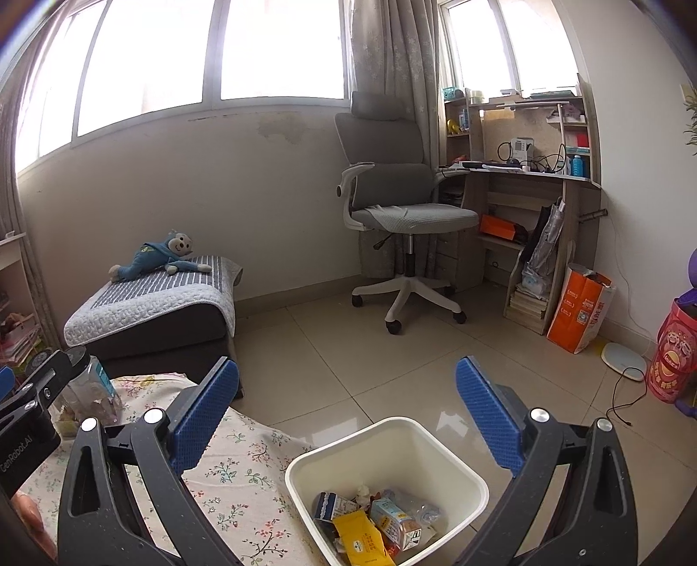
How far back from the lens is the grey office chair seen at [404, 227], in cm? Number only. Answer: 91
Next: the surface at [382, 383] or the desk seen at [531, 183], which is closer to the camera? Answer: surface at [382, 383]
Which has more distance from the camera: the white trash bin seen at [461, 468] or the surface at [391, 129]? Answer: surface at [391, 129]
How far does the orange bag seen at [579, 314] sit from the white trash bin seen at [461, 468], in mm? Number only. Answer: 919
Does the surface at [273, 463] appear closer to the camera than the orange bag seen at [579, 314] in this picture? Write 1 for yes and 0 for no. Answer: 1
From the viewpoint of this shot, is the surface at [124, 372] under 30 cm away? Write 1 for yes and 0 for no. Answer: 0
